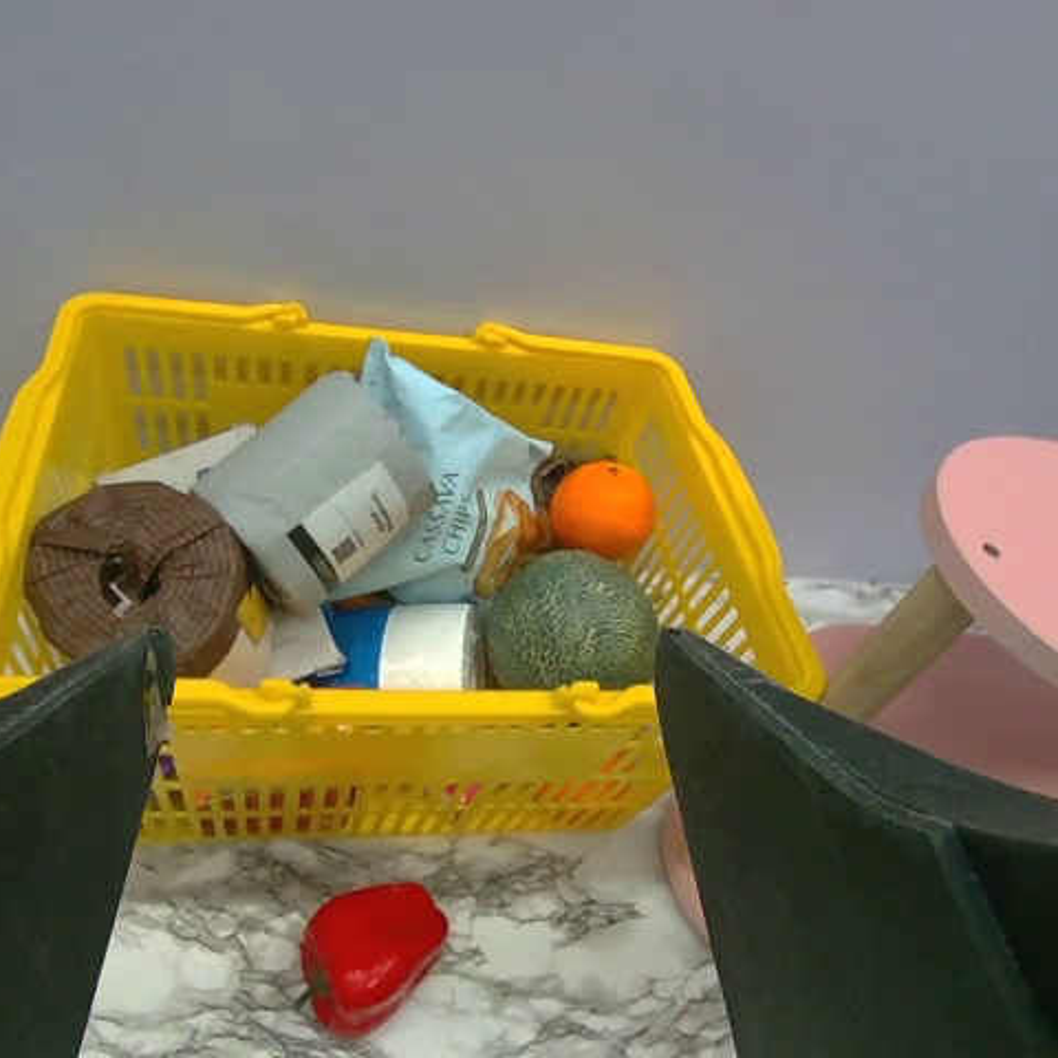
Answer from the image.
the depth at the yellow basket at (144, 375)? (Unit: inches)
24.3 in.

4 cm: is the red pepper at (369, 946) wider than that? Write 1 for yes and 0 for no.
1

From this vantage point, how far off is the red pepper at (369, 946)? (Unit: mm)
503 mm.

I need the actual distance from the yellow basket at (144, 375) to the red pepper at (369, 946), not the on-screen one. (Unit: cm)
41.1 cm.

